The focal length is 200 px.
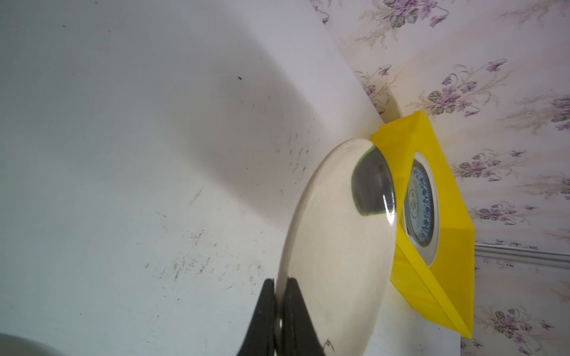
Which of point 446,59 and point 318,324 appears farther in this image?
point 446,59

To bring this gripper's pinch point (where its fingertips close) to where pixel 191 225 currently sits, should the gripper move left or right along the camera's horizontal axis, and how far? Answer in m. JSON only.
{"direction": "left", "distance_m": 0.090}

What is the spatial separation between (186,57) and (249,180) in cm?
14.3

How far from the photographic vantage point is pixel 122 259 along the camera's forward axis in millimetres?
166

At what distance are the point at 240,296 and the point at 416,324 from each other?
47.6cm

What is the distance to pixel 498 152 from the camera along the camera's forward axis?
478 millimetres

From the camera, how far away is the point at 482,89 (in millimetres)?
397

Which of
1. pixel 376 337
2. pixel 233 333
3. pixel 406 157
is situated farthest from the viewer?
pixel 376 337

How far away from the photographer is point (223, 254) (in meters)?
0.22

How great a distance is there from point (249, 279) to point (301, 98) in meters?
0.25

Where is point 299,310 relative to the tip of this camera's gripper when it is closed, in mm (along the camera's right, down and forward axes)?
(7, -6, -23)

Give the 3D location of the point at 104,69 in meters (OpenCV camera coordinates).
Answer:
(-0.153, -0.086, 0.173)

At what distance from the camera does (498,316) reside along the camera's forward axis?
664mm

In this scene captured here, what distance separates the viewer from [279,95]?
29.0cm

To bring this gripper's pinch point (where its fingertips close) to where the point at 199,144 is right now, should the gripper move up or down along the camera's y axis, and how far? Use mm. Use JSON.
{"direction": "up", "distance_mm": 82}

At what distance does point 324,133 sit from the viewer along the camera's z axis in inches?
13.44

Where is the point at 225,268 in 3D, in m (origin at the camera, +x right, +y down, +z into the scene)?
(-0.061, 0.093, 0.216)

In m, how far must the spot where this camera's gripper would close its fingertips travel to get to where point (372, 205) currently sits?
0.12

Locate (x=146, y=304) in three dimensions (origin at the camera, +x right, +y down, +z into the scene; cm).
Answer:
(-11.7, 10.4, 17.2)

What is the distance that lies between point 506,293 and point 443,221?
1.523 ft

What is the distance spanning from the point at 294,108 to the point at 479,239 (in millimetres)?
904

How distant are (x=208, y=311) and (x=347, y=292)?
0.461ft

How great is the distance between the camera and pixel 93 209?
6.25 inches

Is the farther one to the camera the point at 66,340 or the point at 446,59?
the point at 446,59

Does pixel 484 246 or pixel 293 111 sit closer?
pixel 293 111

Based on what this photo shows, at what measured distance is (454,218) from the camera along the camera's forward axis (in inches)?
19.32

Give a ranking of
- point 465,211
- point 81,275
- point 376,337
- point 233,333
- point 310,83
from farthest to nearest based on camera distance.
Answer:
point 465,211 → point 376,337 → point 310,83 → point 233,333 → point 81,275
